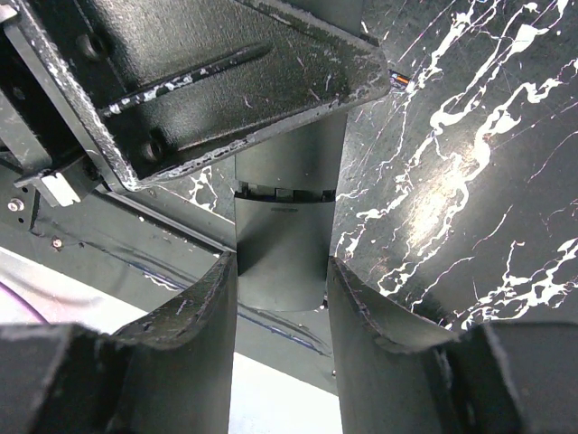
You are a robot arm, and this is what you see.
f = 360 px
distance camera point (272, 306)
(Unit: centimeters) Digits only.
15.3
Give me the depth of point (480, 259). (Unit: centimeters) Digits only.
34.4
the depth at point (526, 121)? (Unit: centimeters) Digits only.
28.2
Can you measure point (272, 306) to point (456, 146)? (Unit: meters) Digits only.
0.228
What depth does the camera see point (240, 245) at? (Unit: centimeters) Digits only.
14.4
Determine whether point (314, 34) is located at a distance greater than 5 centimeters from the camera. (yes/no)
yes
